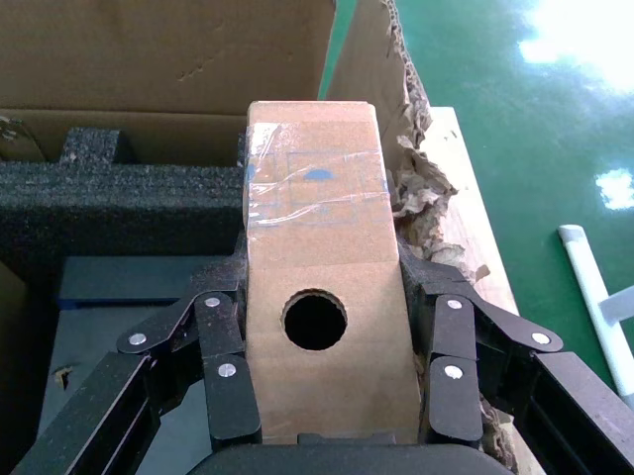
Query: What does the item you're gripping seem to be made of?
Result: Brown cardboard
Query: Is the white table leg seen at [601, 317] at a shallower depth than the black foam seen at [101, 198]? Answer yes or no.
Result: no
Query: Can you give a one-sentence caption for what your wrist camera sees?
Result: A black gripper holds a brown box with a round hole above a larger open carton lined with foam.
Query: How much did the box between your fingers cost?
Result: I can't tell that from the photo.
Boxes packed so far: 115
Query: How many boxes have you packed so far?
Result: 115 boxes
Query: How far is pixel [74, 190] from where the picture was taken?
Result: about 12.5 inches
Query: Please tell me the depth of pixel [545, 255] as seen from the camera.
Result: about 54.1 inches
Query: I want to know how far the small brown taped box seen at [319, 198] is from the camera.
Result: about 6.0 inches
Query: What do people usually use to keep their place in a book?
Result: A bookmark
